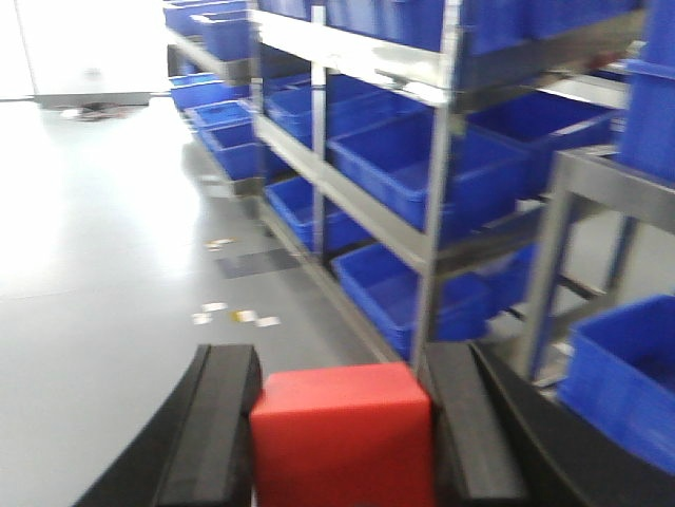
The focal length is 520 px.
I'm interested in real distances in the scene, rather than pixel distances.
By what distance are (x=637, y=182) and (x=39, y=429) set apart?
1485 millimetres

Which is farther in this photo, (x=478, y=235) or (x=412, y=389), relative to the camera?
(x=478, y=235)

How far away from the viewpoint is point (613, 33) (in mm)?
1213

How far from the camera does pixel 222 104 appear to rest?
3.157m

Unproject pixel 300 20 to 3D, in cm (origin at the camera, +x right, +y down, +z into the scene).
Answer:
(-11.9, -68.8, 168.4)

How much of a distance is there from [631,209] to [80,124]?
161.06 inches

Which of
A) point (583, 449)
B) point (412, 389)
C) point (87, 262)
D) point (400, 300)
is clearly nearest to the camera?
point (583, 449)

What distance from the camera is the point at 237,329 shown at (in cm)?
180.7

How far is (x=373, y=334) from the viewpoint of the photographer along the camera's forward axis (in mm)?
1547

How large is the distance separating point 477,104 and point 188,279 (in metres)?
1.404

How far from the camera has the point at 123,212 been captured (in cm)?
261.1

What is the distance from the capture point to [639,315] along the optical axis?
110.9cm

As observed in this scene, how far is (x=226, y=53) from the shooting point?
2.293m

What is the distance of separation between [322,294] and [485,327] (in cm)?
70.7

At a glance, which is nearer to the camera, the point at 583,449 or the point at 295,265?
the point at 583,449

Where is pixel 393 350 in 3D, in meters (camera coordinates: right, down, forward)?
(0.159, 0.323, 1.464)

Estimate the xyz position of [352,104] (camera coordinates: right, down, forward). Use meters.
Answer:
(0.055, -0.466, 1.860)

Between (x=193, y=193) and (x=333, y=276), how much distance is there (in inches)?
54.22

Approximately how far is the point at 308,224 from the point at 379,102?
1.690ft

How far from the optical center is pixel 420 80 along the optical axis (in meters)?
1.137

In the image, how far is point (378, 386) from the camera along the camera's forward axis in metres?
0.103

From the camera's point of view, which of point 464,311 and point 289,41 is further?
point 289,41

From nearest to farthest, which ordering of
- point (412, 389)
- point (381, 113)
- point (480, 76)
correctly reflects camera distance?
point (412, 389), point (480, 76), point (381, 113)
